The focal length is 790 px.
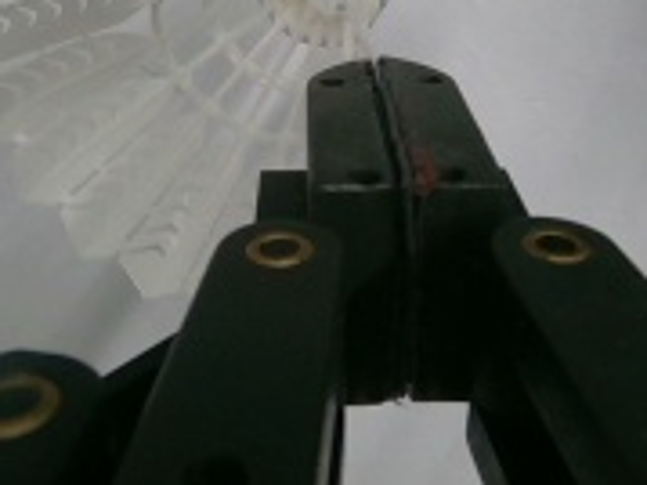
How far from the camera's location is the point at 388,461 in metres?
0.172

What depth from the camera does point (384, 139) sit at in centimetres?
10.2

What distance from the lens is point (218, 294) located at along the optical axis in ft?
0.240

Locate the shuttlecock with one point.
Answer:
(160, 59)

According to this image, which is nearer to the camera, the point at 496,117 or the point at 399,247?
the point at 399,247

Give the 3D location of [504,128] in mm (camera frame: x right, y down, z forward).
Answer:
(46, -29, 197)

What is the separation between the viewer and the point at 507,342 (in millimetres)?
77

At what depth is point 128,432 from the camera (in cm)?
6.9

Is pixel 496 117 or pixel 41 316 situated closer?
pixel 41 316

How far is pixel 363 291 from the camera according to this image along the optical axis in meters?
0.089

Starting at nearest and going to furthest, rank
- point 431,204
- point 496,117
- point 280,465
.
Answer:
point 280,465
point 431,204
point 496,117

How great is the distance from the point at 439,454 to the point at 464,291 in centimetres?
9.6

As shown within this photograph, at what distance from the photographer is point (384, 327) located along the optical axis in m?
0.090

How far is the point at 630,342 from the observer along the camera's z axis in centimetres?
6.6

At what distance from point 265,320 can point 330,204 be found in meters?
0.023

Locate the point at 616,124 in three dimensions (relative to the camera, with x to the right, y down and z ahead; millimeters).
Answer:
(78, -31, 205)
